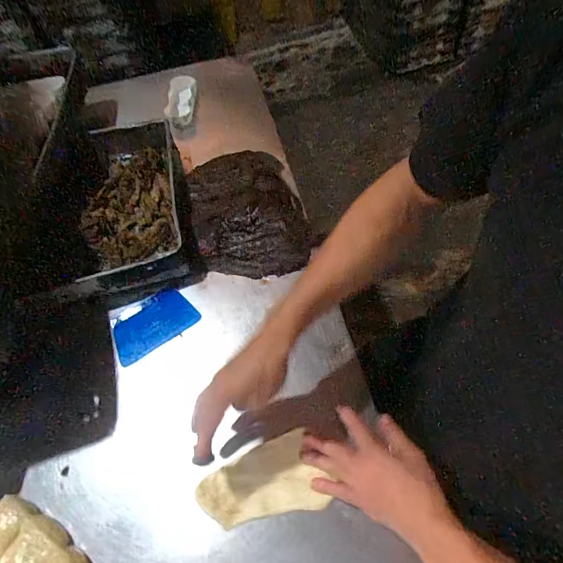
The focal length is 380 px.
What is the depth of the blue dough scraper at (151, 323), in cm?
57.8
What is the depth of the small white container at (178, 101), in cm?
84.7
